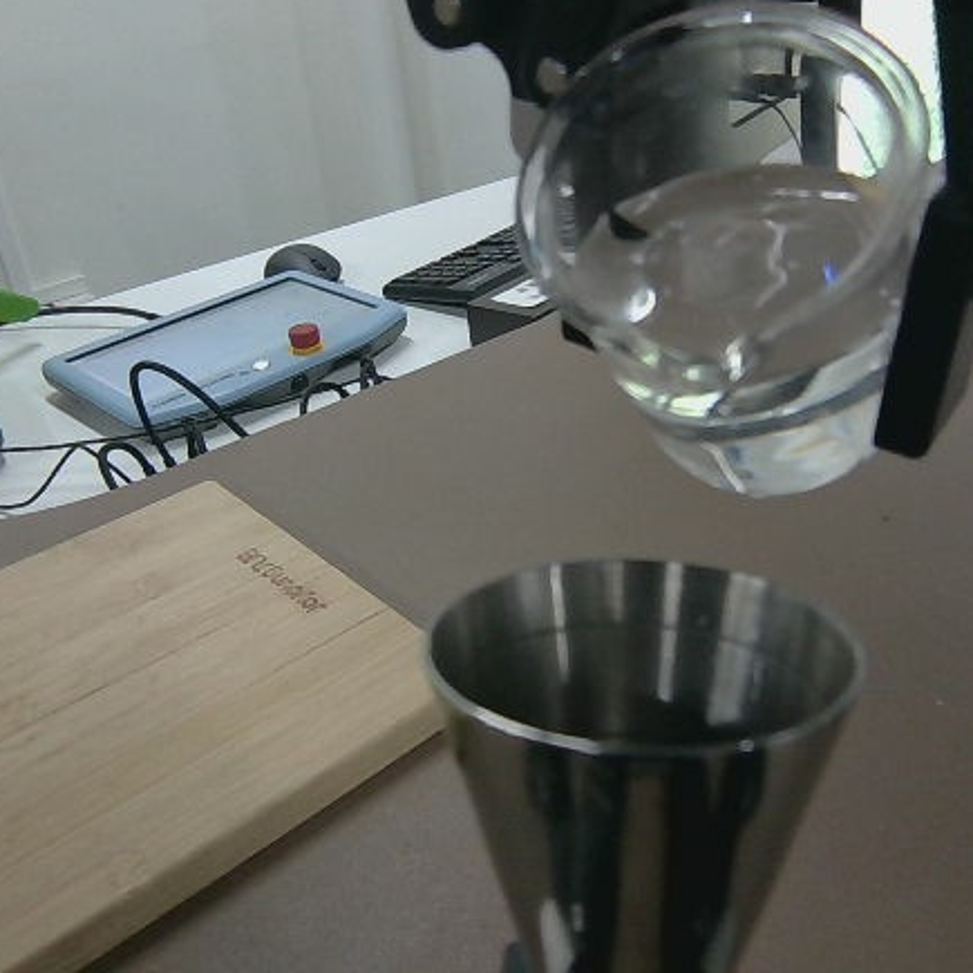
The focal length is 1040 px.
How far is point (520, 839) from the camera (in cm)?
10.3
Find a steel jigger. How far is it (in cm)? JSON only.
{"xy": [643, 725], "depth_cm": 13.3}
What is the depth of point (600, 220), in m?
0.132
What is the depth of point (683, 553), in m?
0.507
